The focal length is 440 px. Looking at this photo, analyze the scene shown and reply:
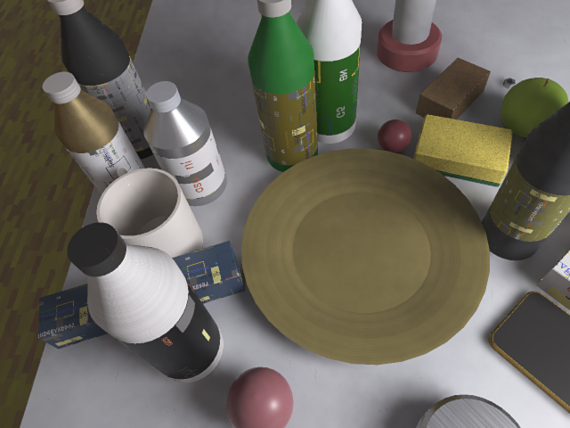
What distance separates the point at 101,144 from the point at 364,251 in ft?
0.974

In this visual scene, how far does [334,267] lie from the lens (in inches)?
18.05

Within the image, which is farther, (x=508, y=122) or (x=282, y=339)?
(x=508, y=122)

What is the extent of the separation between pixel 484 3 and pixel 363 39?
0.206 meters

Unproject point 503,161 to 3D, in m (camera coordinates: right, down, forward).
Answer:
(0.240, -0.057, 0.479)

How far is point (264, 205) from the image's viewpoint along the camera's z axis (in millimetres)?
493

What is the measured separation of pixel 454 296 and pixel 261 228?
208mm

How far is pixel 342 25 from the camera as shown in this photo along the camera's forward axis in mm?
429

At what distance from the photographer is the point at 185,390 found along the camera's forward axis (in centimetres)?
40.8

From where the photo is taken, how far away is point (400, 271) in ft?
1.472

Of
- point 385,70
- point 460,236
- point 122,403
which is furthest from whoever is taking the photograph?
point 385,70

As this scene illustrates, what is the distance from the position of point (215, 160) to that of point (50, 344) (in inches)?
9.86

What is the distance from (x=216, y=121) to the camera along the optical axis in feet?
1.963

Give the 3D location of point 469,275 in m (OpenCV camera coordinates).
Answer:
(0.181, 0.061, 0.427)

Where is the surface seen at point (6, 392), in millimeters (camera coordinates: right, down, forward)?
(-664, 426, 1041)

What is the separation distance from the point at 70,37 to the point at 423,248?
42.0 centimetres

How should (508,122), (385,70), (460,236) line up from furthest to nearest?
1. (385,70)
2. (508,122)
3. (460,236)

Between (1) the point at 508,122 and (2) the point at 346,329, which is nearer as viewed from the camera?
(2) the point at 346,329

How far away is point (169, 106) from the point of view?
418mm

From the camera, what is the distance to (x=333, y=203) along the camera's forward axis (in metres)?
0.502

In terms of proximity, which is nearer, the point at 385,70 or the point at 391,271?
the point at 391,271

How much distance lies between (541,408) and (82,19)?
0.556 metres

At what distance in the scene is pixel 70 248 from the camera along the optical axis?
0.255 meters
